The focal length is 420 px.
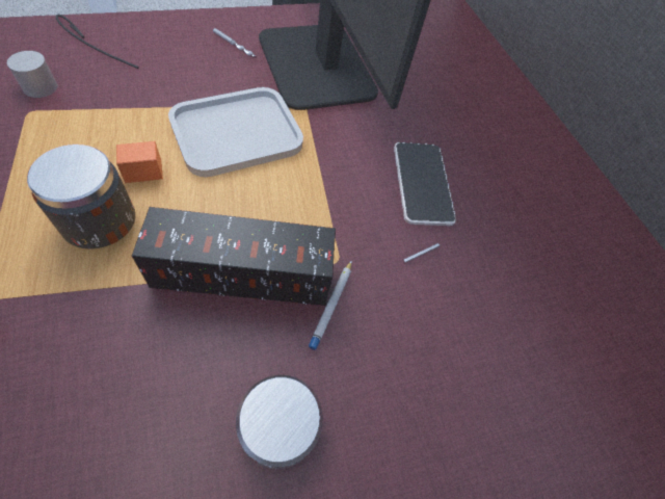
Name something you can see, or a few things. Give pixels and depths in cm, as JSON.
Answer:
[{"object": "phone", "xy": [423, 185], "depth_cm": 62.6}, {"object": "block", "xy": [139, 161], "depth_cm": 54.5}, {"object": "box", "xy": [235, 256], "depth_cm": 44.7}]

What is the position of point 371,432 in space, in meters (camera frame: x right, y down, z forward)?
(0.041, 0.194, 0.444)

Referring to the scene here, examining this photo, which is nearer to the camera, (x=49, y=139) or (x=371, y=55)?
(x=371, y=55)

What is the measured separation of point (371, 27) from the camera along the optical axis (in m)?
0.513

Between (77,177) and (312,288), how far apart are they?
28.1cm

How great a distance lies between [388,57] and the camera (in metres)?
0.490

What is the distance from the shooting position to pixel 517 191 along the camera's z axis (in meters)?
0.655

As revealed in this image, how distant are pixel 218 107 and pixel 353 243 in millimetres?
319

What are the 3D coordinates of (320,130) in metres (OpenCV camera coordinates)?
(-0.019, -0.191, 0.672)

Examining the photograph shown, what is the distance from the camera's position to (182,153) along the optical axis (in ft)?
1.944

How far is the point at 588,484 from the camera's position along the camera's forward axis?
443 mm

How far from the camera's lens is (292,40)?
772 mm

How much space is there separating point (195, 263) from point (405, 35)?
0.327 metres

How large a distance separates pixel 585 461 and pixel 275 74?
697mm

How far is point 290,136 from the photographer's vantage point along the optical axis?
65.2cm

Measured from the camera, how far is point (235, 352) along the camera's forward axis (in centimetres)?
47.0

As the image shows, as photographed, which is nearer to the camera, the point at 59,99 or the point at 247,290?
the point at 247,290

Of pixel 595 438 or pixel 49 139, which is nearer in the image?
pixel 595 438
